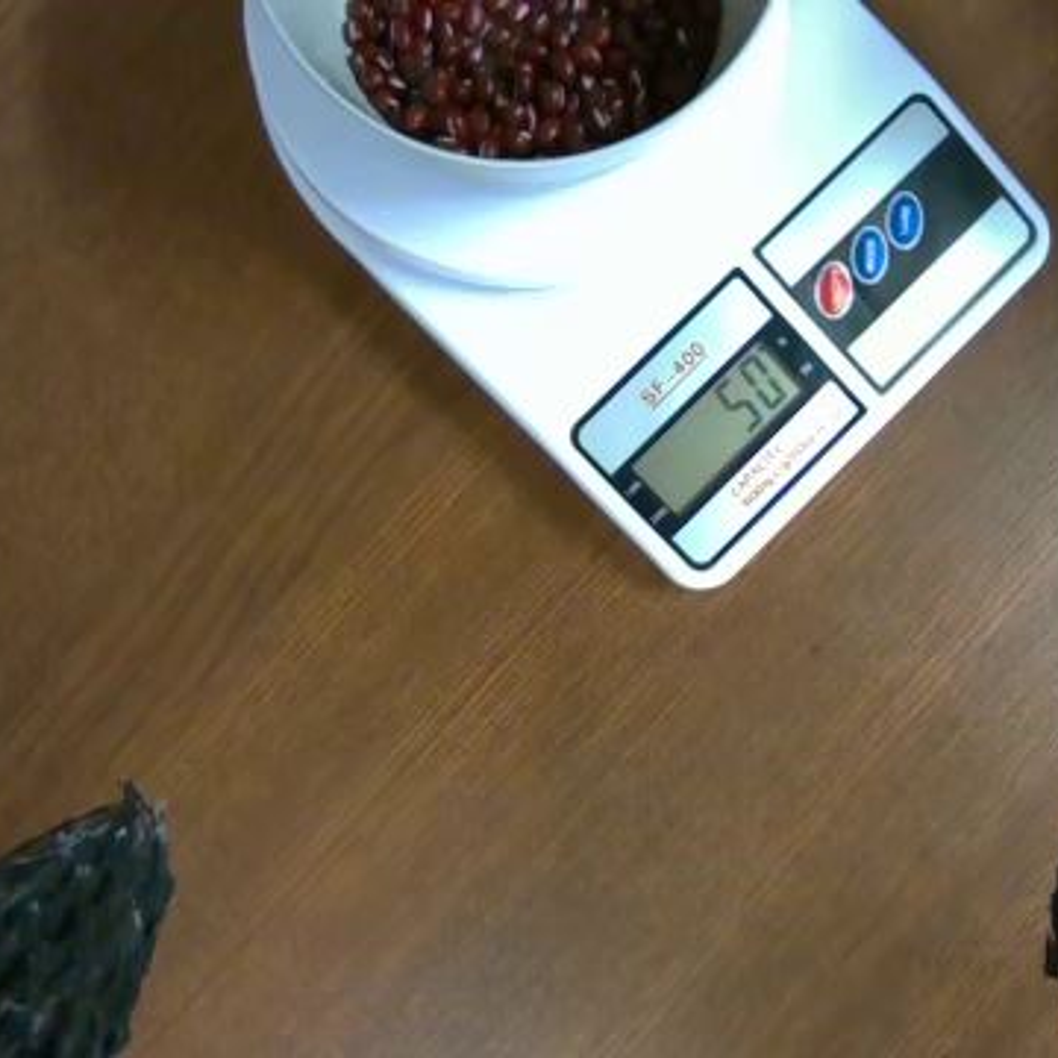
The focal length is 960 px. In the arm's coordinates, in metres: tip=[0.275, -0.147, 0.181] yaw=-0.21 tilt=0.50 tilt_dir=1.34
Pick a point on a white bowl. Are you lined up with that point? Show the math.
White bowl: pixel (545, 171)
Spot straight below the gripper: (615, 669)
Offset right in the image ≈ -0.017 m
Offset up in the image ≈ 0.118 m
Image right, in the arm's axes = (cos(yaw), sin(yaw)) = (cos(-0.21), sin(-0.21)) = (0.978, -0.208)
Image up, in the arm's axes = (-sin(yaw), cos(yaw)) = (0.208, 0.978)
Move = offset right · image right + offset up · image up = -0.017 · (0.978, -0.208) + 0.118 · (0.208, 0.978) = (0.008, 0.119) m
Target = tip + move = (0.275, -0.147) + (0.008, 0.119) = (0.283, -0.028) m
Distance to move = √(0.008² + 0.119²) = 0.119 m
Lined up (within 0.02 m)? 0.119 ≥ 0.02, so no
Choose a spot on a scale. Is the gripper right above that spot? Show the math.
Scale: pixel (700, 310)
Spot straight below the gripper: (615, 669)
Offset right in the image ≈ 0.023 m
Offset up in the image ≈ 0.104 m
Image right, in the arm's axes = (cos(yaw), sin(yaw)) = (cos(-0.21), sin(-0.21)) = (0.978, -0.208)
Image up, in the arm's axes = (-sin(yaw), cos(yaw)) = (0.208, 0.978)
Move = offset right · image right + offset up · image up = 0.023 · (0.978, -0.208) + 0.104 · (0.208, 0.978) = (0.044, 0.097) m
Target = tip + move = (0.275, -0.147) + (0.044, 0.097) = (0.319, -0.050) m
Distance to move = √(0.044² + 0.097²) = 0.107 m
Lined up (within 0.02 m)? 0.107 ≥ 0.02, so no
